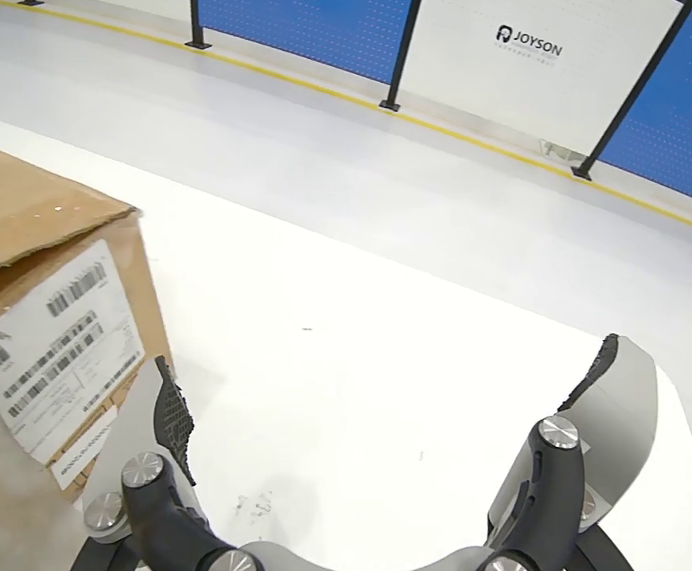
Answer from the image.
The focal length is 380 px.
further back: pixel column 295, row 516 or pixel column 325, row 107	pixel column 325, row 107
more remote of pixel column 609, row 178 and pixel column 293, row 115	pixel column 609, row 178
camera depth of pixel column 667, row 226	2.37 metres
